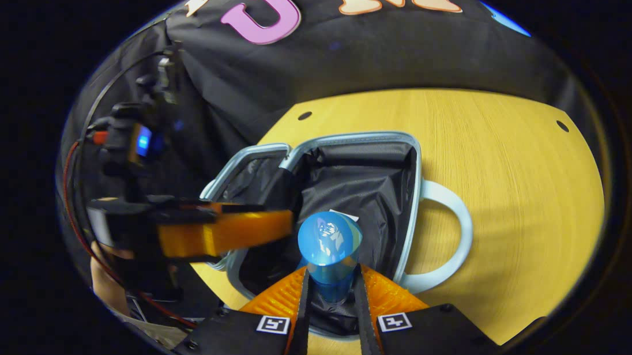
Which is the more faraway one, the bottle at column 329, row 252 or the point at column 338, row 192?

The point at column 338, row 192.

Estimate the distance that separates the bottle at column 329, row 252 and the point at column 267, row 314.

2.2 inches.

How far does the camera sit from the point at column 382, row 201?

10.9 inches.

